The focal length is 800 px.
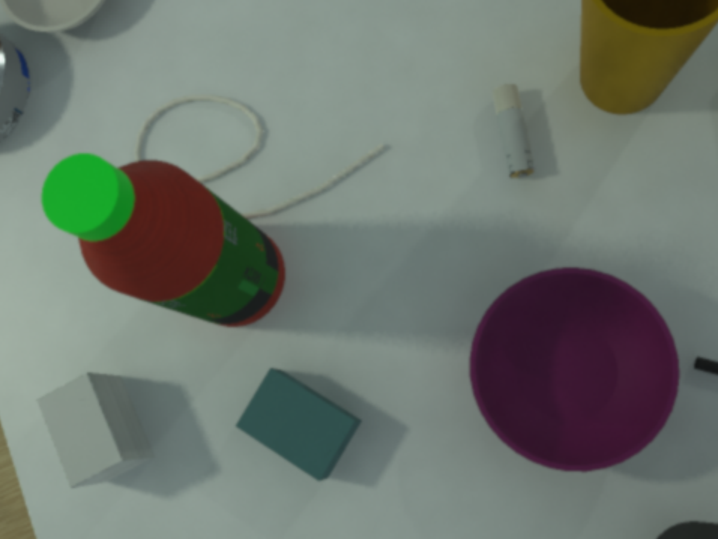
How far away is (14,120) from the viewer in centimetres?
49.3

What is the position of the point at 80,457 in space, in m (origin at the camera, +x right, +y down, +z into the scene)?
(-0.145, 0.098, 0.413)

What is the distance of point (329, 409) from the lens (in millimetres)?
412

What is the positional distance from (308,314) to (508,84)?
0.168 m

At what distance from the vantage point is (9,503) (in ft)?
3.769

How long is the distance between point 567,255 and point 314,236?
0.140 meters

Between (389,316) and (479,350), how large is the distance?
6.1 centimetres

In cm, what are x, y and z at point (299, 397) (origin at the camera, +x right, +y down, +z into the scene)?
(-3.1, 6.7, 41.6)

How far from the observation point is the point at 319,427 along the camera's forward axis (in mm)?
412

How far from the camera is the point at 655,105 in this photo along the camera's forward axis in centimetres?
43.5

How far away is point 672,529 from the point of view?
38.4cm

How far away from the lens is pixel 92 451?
0.413 metres

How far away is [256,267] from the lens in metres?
0.400

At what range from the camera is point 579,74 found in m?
0.446

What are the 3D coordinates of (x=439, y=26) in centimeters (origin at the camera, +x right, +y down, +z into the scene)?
(4.7, -14.2, 46.5)

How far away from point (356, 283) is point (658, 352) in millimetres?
162
